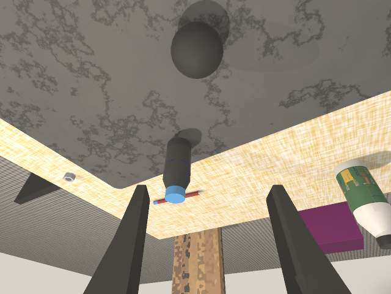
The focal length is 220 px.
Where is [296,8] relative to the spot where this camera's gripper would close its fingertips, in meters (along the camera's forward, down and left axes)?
(0.113, -0.170, -0.099)

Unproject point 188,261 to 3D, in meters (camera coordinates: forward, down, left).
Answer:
(1.988, 1.019, 0.063)

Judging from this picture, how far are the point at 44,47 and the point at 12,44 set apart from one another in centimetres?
3.8

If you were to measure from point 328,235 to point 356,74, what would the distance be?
7.273 feet

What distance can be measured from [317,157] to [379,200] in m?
0.112

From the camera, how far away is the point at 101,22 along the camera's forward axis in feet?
0.811

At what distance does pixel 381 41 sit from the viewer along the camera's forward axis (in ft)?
0.846

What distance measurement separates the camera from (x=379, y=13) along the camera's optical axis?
0.236m

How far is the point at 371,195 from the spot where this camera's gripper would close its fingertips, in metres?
0.385

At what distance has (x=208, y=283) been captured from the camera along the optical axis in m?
1.787

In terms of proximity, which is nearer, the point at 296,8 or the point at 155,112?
the point at 296,8

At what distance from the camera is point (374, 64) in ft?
0.916

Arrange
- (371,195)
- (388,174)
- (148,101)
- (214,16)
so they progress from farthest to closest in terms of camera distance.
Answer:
(388,174)
(371,195)
(148,101)
(214,16)

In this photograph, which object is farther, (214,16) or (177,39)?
(214,16)

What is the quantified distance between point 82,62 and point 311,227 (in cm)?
242.6

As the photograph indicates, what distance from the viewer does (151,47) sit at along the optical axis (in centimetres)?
26.7

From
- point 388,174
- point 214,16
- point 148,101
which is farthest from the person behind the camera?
point 388,174

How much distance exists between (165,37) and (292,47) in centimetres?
15.1

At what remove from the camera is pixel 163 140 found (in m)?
0.386

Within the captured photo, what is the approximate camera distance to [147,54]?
273 millimetres

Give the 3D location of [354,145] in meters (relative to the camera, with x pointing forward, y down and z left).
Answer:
(0.391, -0.004, -0.280)

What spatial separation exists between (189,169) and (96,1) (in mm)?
240

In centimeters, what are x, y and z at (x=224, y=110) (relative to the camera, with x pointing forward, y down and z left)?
(33.6, -5.5, -4.5)

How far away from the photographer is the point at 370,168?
1.447 feet

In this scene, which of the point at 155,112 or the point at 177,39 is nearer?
the point at 177,39

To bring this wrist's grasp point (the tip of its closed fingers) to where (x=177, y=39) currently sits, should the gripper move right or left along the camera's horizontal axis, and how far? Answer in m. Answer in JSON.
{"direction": "left", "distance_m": 0.025}

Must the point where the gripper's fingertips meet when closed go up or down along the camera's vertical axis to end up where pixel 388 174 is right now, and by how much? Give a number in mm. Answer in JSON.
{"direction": "down", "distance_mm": 33}
